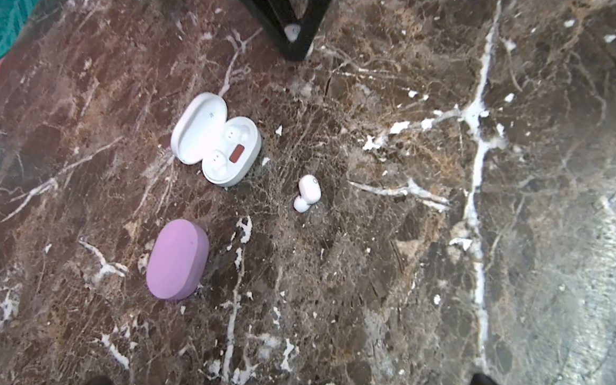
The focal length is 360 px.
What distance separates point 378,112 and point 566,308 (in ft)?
0.563

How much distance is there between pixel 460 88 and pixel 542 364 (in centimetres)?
17.8

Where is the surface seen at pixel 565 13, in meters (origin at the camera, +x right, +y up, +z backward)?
(0.186, 0.122, -0.272)

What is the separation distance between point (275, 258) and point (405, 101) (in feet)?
0.508

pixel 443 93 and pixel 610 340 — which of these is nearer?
pixel 610 340

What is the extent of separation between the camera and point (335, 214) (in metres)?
0.276

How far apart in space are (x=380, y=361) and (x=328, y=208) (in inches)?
4.15

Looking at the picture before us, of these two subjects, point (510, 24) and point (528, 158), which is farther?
point (510, 24)

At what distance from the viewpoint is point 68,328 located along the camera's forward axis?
31.2 centimetres

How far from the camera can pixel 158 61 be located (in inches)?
15.00

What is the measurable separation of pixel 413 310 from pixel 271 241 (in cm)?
11.3

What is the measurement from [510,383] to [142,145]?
0.349 metres

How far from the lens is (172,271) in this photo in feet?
0.889

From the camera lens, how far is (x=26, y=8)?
51.3 cm

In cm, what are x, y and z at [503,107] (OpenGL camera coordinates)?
(13.9, 5.7, -26.5)

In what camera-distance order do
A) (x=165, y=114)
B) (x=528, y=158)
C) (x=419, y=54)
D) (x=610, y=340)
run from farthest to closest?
1. (x=165, y=114)
2. (x=419, y=54)
3. (x=528, y=158)
4. (x=610, y=340)

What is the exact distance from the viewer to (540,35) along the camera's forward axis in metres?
0.273

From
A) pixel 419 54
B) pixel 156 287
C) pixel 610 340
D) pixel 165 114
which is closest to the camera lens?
pixel 610 340

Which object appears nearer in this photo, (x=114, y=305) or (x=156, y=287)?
(x=156, y=287)

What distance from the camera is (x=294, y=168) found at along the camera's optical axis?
29.7 cm

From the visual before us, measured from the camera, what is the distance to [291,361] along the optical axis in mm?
253

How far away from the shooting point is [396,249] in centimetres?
25.6

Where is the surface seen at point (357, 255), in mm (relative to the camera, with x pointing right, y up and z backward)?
(35, -43, -262)
